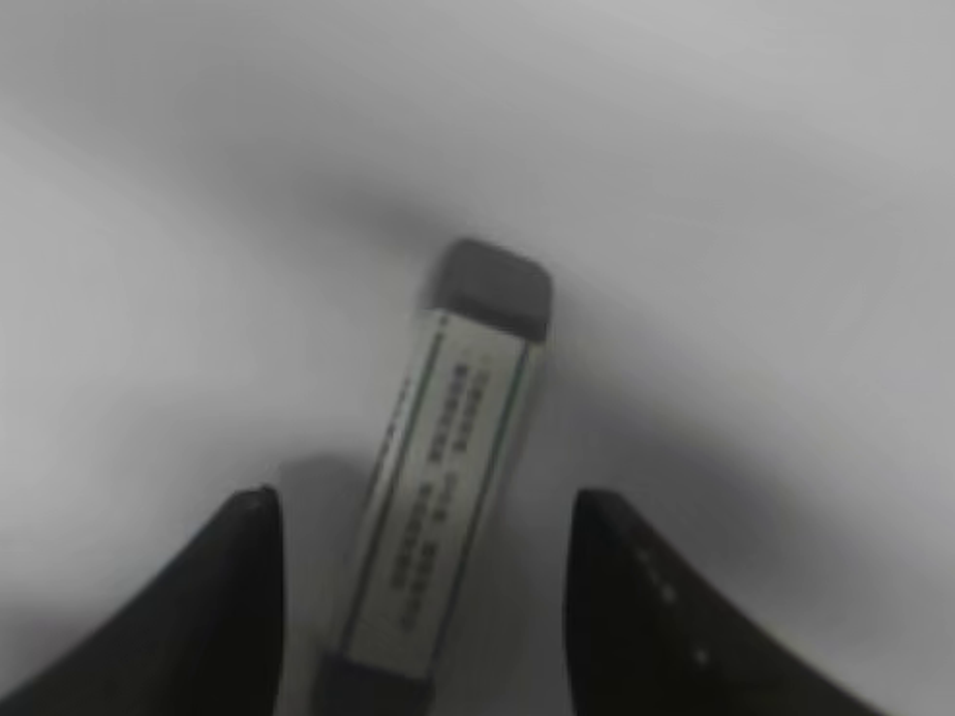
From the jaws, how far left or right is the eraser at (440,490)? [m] right 0.002 m
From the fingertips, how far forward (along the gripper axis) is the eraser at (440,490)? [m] about 0.006 m
